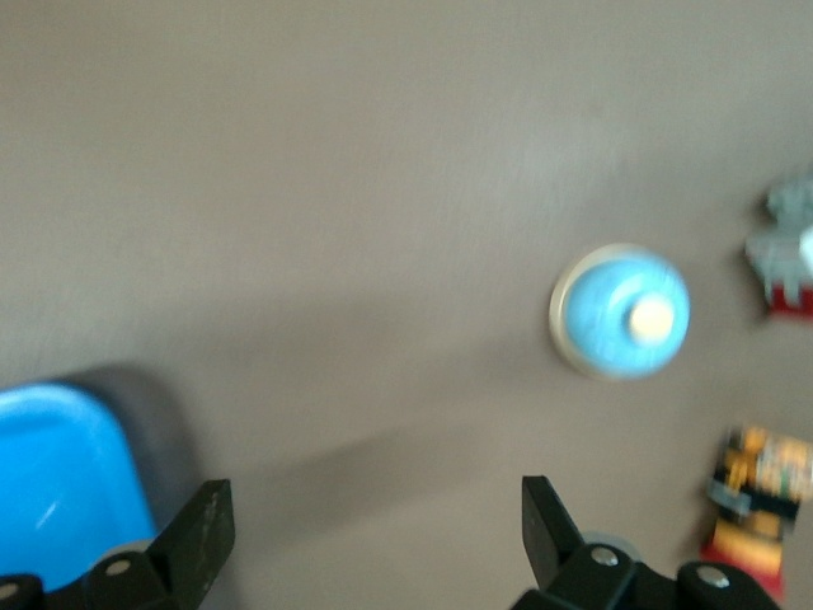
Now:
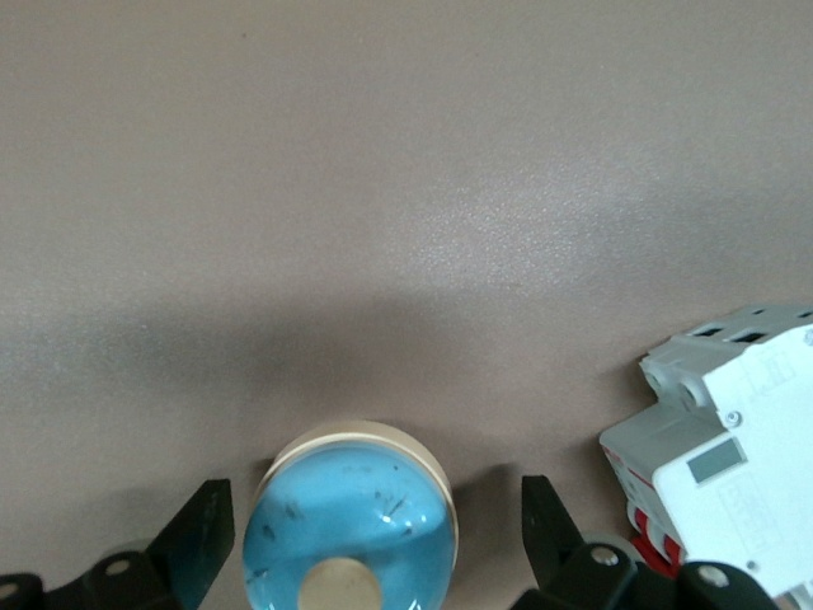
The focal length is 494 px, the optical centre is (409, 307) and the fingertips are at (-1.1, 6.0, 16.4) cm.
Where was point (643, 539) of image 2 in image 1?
[778, 306]
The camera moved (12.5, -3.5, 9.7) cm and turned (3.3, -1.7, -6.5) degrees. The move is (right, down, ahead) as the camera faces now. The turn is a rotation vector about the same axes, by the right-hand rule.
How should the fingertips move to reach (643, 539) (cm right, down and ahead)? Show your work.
Match in image 1: (778, 306)
Lens distortion: small
Without the rotation = (778, 306) rotated by (-3.3, 1.7, 6.5) degrees = (799, 379)
Shift in y = 379 - 539 = -160 px
Pixels from centre = 379 - 307 = 72 px
Depth = (focal length · move down - pixels from centre · move ahead) / shift = (494 · (-3.5) - 72 · 9.7) / (-160) = (-1729 - 698.4) / (-160) = -2427.4 / (-160) = 15.2 cm
Right of the camera ≈ 7.3 cm
Down from the camera ≈ 7.3 cm
From the fingertips = (right, down, depth) - fingertips = (7.3, 7.3, 15.2) - (-1.1, 6.0, 16.4) = (8.4, 1.3, -1.2) cm
If I closed now, would that point be between the fingertips? no
